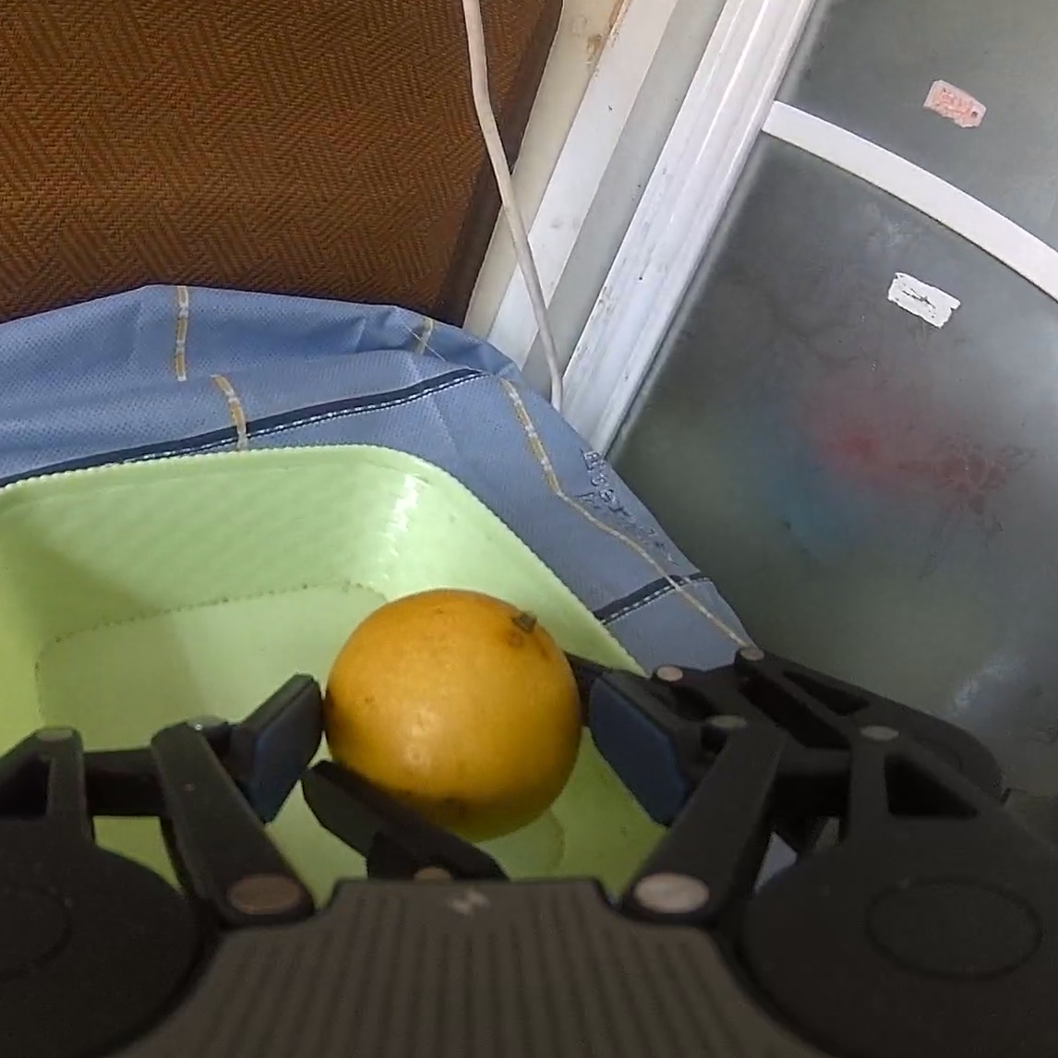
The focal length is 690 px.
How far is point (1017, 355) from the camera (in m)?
0.261
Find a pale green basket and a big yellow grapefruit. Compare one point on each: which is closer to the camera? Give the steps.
Pale green basket: at (114, 604), depth ≈ 20.2 cm
Big yellow grapefruit: at (452, 700), depth ≈ 13.5 cm
Comparison: 13.5 < 20.2
Answer: big yellow grapefruit
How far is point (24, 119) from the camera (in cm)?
20.6
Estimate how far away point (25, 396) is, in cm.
26.5
